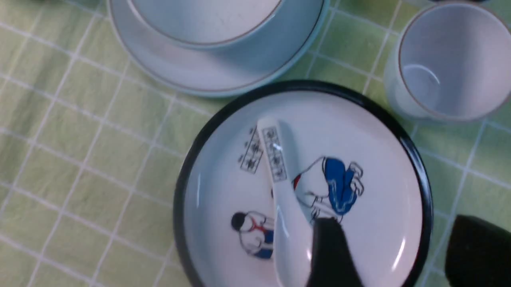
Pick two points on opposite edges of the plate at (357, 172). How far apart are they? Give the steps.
True size ~ 18.5 cm
Edges: (177, 183), (428, 183)
Apparent size = 428 - 177 = 251 px
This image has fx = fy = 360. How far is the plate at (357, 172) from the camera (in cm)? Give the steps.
Distance from the camera = focal length * true size / apparent size = 360 * 18.5 / 251 = 26.5 cm
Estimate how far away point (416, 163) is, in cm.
26.5
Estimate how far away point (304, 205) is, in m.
0.282
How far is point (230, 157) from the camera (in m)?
0.288
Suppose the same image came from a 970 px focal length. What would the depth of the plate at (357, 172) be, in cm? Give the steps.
Distance from the camera = focal length * true size / apparent size = 970 * 18.5 / 251 = 71.5 cm
